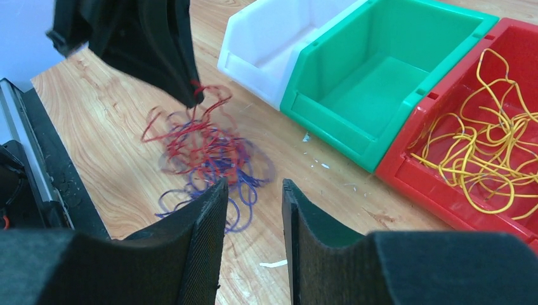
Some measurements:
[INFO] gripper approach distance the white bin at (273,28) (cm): 29.5
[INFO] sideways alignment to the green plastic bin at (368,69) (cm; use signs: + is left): -13.6
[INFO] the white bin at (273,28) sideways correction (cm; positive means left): -1.5
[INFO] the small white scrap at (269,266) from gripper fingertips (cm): 12.1
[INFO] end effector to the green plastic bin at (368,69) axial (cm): 22.3
